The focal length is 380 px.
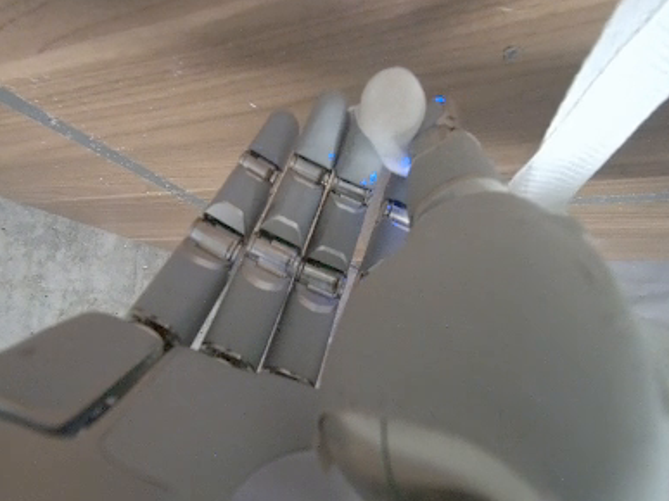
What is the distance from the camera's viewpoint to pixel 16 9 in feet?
0.533

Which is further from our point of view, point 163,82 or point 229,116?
point 229,116

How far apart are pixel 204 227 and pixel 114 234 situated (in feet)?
1.752

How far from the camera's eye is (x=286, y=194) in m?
0.119

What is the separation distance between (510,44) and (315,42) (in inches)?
3.26

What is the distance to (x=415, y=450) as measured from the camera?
48 mm

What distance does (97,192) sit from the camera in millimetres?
377

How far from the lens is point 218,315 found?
3.87 inches

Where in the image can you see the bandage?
(647, 76)

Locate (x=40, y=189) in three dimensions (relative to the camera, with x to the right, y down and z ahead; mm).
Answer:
(-302, -58, 380)

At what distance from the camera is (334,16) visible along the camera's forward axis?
16.4 cm

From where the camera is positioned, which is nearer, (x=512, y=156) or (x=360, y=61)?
(x=360, y=61)

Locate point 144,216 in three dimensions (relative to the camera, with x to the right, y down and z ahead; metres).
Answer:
(-0.231, -0.037, 0.454)

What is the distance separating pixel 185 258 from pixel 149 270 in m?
0.588

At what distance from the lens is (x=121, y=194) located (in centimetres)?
37.9

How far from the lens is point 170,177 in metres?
0.333

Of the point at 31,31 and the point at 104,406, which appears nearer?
the point at 104,406

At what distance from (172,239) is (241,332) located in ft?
1.697
